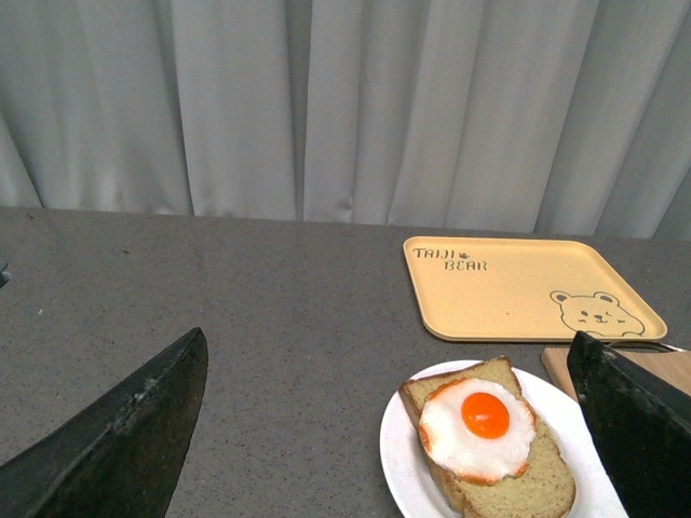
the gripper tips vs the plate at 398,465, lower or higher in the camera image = higher
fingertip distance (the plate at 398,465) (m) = 0.282
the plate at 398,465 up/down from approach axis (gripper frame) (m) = down by 0.242
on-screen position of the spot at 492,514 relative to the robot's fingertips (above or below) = below
